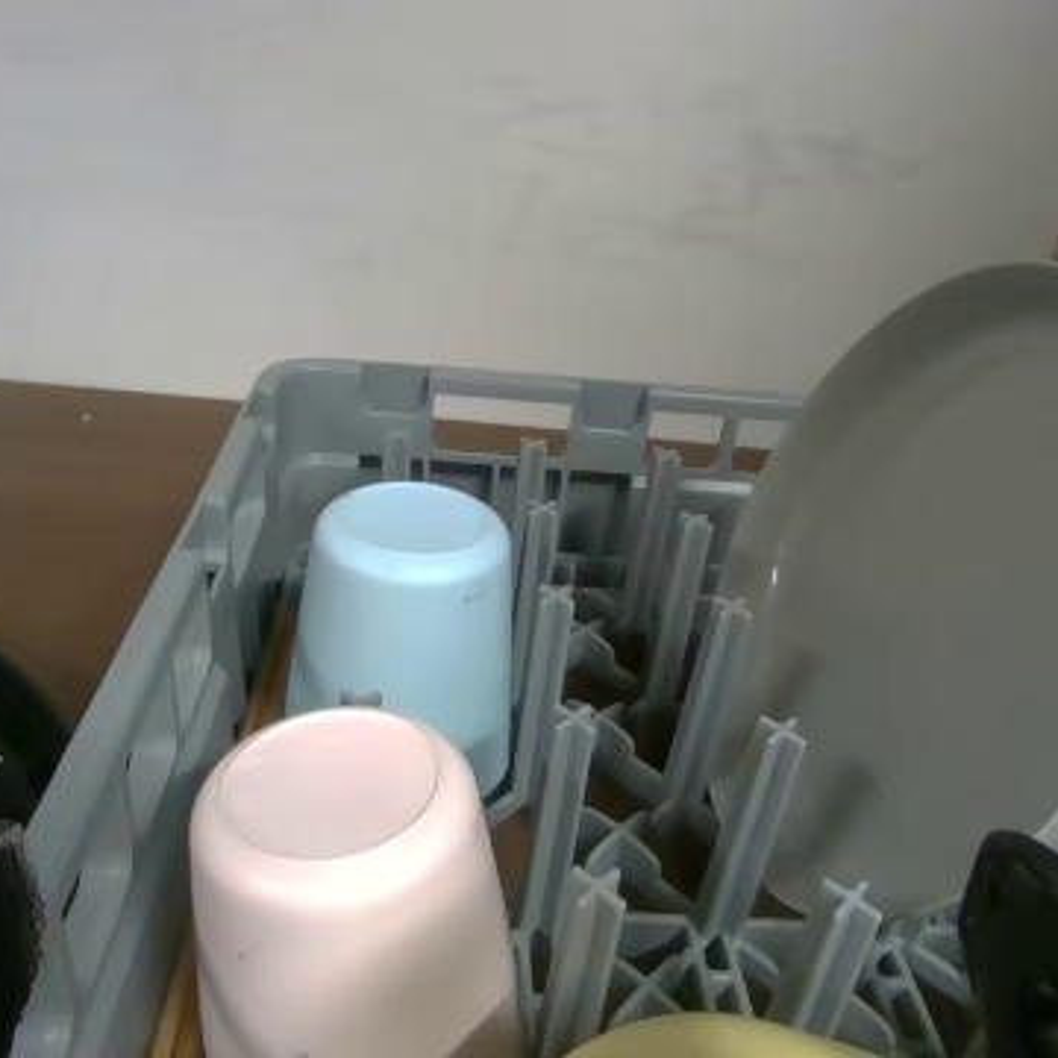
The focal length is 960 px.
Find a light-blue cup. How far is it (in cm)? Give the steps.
Position in the image: (409, 636)
Endpoints: (297, 621), (510, 644)
Apparent size = sqrt((510 - 297)**2 + (644 - 621)**2) = 214 px
Physical size ~ 6.2 cm
Depth = focal length * physical size / apparent size = 960 * 6.2 / 214 = 27.8 cm
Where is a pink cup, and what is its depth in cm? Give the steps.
Position in the image: (351, 880)
Endpoints: (191, 893), (497, 877)
Apparent size = sqrt((497 - 191)**2 + (893 - 877)**2) = 306 px
Physical size ~ 5.9 cm
Depth = focal length * physical size / apparent size = 960 * 5.9 / 306 = 18.5 cm
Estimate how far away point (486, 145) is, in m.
0.532
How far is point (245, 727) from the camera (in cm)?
32.8
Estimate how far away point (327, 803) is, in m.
0.183
